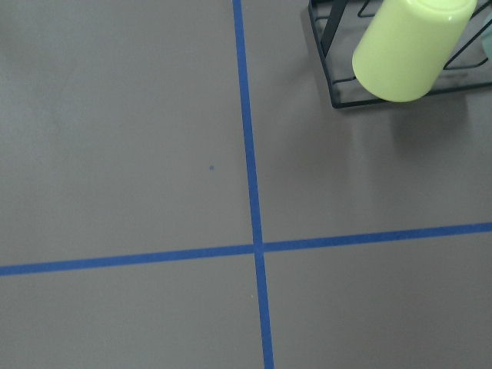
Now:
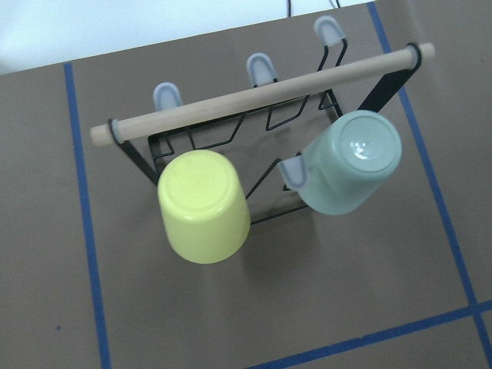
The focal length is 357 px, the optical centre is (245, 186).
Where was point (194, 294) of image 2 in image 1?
[342, 156]
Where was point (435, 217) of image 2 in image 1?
out of view
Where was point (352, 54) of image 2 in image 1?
out of view
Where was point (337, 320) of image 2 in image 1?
[481, 201]
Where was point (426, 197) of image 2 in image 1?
out of view
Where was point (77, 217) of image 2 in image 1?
[233, 68]
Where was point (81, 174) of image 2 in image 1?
[240, 27]
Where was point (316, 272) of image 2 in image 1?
[465, 152]
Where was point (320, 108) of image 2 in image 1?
out of view
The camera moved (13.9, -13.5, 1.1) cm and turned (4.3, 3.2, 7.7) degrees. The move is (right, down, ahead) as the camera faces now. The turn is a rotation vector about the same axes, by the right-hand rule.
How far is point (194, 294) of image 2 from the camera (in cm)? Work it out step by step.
Same point in image 1: (342, 156)
Lens distortion: small
Without the rotation = (342, 156) rotated by (-4.3, -3.2, -7.7) degrees = (318, 172)
Parallax in x = 318 - 194 = 124 px
Pixels from centre = 318 - 245 = 73 px
Depth = (focal length × move right - pixels from centre × move ahead) / parallax = (357 × 13.9 - 73 × 1.1) / 124 = (4962.3 - 80.3) / 124 = 4882 / 124 = 39.4 cm
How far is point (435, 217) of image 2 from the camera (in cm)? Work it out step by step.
Same point in image 1: out of view, so can't triangulate
Depth ≈ 42.1 cm
